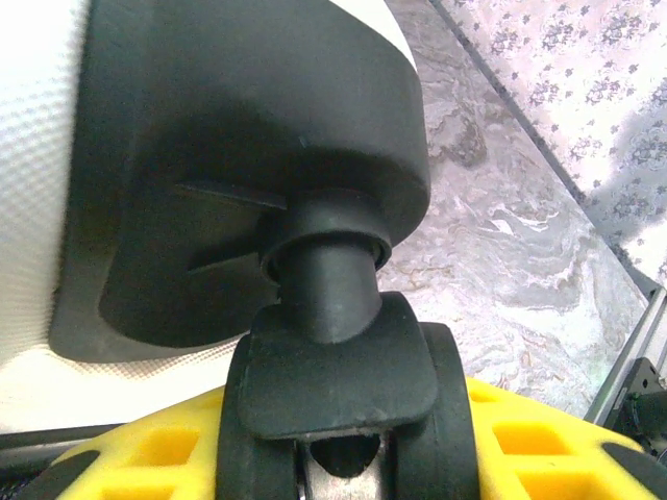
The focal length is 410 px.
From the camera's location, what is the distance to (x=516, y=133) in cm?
62.7

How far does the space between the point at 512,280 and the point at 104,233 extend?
435 mm

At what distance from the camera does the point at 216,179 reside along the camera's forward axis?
0.069m

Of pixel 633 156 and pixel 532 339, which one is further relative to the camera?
pixel 633 156

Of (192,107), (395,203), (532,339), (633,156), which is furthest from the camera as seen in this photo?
(633,156)

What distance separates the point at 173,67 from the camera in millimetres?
60

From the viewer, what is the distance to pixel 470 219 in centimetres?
45.3

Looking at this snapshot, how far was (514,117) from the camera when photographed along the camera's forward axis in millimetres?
655

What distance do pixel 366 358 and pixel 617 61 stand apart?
742mm

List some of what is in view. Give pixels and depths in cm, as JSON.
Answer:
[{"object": "black wheel", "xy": [344, 396], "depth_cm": 6.2}]

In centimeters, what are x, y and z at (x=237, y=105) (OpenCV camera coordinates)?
(-1.6, -2.2, 6.3)

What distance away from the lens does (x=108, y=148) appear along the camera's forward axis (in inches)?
2.47

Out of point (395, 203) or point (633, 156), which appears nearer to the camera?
point (395, 203)

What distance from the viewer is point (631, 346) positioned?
0.508 meters

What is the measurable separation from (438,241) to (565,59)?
1.535ft

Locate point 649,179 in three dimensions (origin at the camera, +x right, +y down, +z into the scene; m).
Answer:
(0.478, -0.109, 0.621)

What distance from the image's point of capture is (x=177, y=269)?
8.4 centimetres

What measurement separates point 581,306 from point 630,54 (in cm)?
39.2
